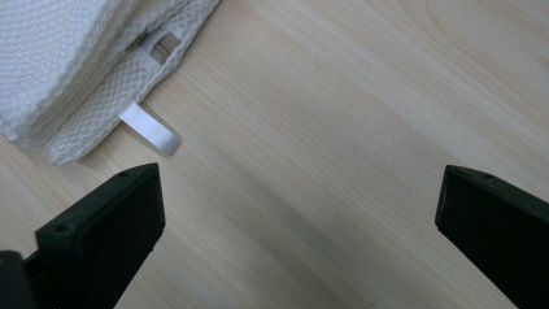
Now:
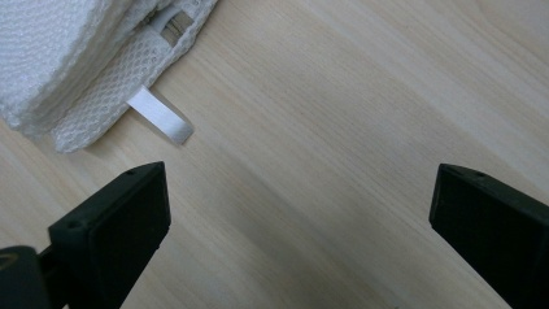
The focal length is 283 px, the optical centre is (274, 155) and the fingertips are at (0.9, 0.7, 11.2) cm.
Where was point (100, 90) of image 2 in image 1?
[93, 106]
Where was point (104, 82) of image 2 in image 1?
[97, 98]
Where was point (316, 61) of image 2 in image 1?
[293, 77]
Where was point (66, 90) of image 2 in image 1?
[61, 106]
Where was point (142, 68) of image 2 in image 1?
[132, 85]
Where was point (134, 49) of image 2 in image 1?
[125, 68]
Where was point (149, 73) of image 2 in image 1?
[140, 89]
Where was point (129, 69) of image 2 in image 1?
[120, 86]
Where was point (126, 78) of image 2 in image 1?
[118, 94]
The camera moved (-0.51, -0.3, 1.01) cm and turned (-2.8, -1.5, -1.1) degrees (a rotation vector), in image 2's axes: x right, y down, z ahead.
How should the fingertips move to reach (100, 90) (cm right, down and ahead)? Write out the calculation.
In image 1: (93, 106)
Lens distortion: small
With the camera's turn undone = (93, 106) rotated by (2.8, 1.5, 1.1) degrees = (103, 89)
Parallax in x = 103 - 100 = 3 px, too small to triangulate
Depth by eye: about 12.9 cm
Right of the camera = (x - centre x) * depth / focal length = (100 - 274) * 12.9 / 283 = -7.9 cm
Down from the camera = (y - centre y) * depth / focal length = (90 - 155) * 12.9 / 283 = -3.0 cm
From the fingertips = (right, down, depth) - fingertips = (-7.9, -3.0, 12.9) - (0.9, 0.7, 11.2) = (-8.8, -3.7, 1.7) cm
Would the fingertips close on that exact spot? no
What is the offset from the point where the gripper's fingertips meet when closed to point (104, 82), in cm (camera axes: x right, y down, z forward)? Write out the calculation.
In image 1: (97, 98)
Lens distortion: small
With the camera's turn undone = (97, 98) rotated by (2.8, 1.5, 1.1) degrees = (106, 81)
Parallax in x = 106 - 104 = 2 px, too small to triangulate
Depth by eye: about 12.9 cm
Right of the camera = (x - centre x) * depth / focal length = (104 - 274) * 12.9 / 283 = -7.7 cm
Down from the camera = (y - centre y) * depth / focal length = (82 - 155) * 12.9 / 283 = -3.3 cm
From the fingertips = (right, down, depth) - fingertips = (-7.7, -3.3, 12.9) - (0.9, 0.7, 11.2) = (-8.6, -4.0, 1.7) cm
Would the fingertips close on that exact spot? no
